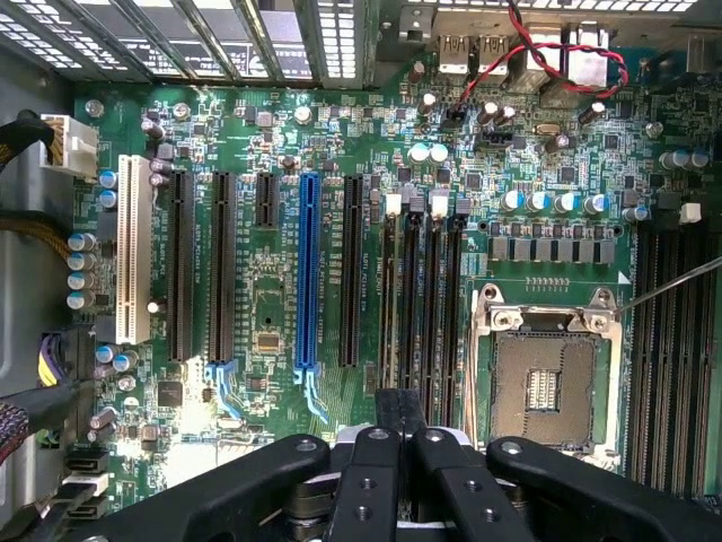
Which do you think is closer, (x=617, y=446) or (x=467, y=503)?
(x=467, y=503)

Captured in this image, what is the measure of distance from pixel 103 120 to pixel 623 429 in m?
0.294

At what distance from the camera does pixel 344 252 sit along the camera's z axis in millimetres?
209

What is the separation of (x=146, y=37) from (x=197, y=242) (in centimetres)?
8.7

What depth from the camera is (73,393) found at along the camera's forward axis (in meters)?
0.163

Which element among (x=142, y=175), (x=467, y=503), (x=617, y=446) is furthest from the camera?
(x=617, y=446)

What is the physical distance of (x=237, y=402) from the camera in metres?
0.214

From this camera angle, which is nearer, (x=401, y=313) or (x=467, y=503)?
(x=467, y=503)

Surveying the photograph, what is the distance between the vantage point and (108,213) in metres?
0.205

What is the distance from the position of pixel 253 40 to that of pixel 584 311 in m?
0.188

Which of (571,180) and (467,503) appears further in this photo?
(571,180)

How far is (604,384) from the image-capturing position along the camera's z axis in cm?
21.7

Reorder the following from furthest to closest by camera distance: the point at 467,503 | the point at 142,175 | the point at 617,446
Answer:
the point at 617,446
the point at 142,175
the point at 467,503

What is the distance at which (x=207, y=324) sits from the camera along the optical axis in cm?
21.2

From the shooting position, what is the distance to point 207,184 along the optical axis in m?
0.211

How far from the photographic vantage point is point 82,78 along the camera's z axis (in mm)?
204

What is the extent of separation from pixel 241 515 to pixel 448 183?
169 mm

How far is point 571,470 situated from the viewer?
0.092m

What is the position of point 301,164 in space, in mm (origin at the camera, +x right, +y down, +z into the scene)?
(-28, -53, 211)

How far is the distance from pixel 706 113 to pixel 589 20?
0.282ft

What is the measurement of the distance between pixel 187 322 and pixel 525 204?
0.170 metres

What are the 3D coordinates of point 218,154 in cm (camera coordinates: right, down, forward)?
(-6.7, -5.8, 21.0)

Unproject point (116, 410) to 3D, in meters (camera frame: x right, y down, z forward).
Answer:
(-0.118, 0.065, 0.214)
